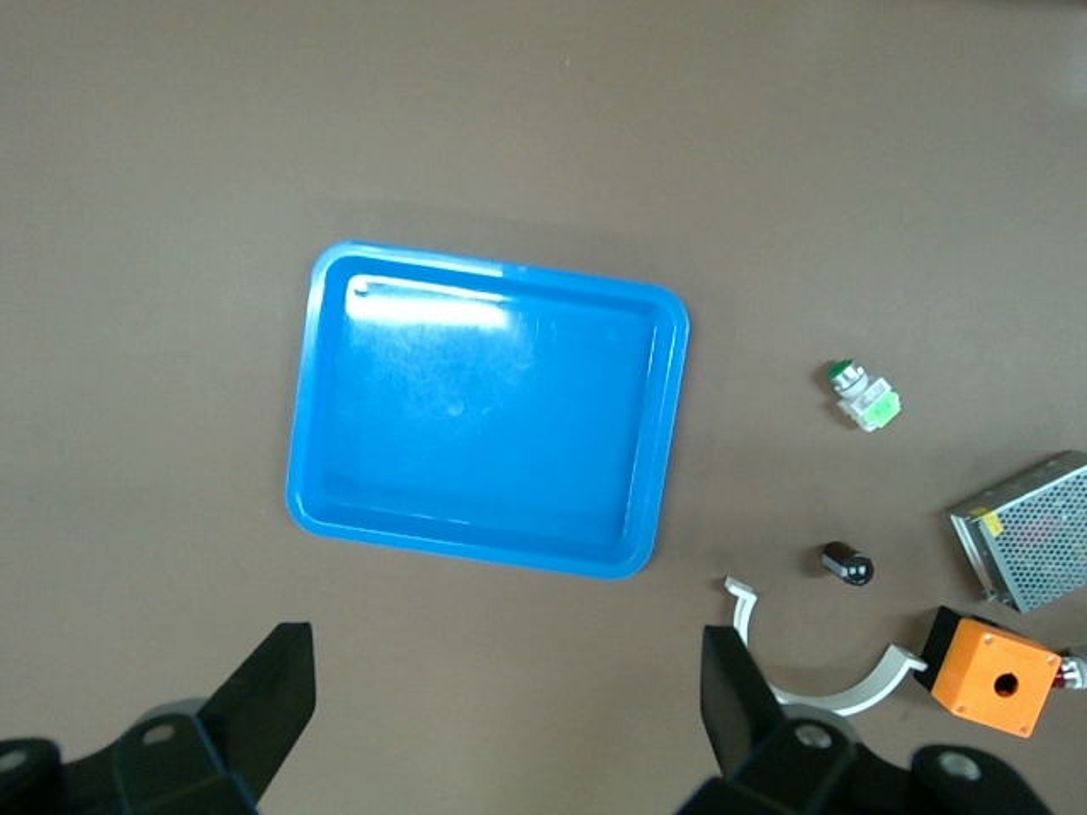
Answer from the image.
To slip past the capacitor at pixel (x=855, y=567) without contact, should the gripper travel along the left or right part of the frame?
left
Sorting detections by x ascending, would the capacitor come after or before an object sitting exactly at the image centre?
after
